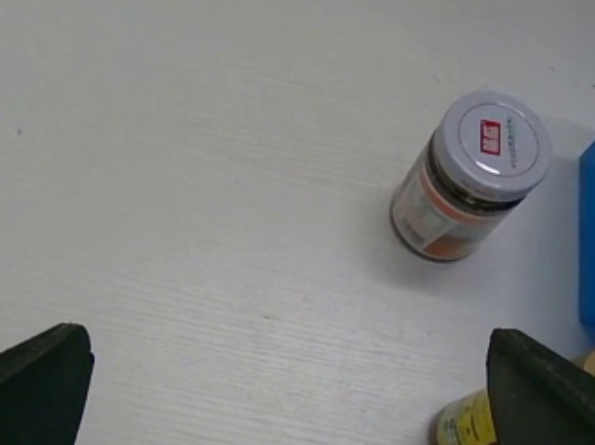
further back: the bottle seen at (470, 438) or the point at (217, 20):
point at (217, 20)
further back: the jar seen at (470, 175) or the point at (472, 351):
point at (472, 351)
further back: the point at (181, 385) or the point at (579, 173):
point at (579, 173)
